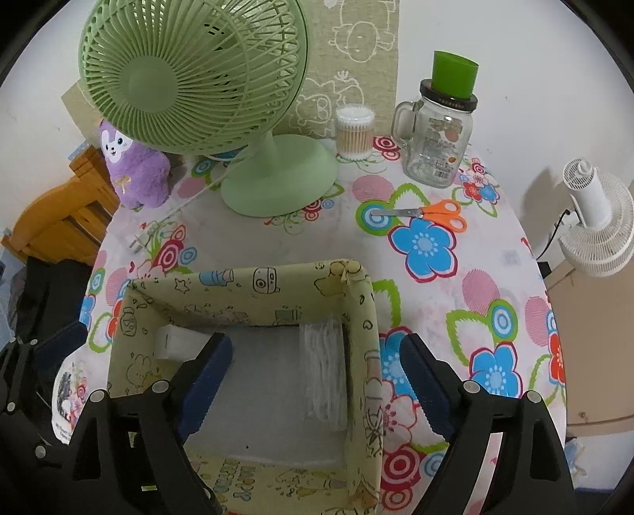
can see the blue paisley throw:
no
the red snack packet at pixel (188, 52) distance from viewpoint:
not found
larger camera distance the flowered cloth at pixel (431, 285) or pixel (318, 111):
pixel (318, 111)
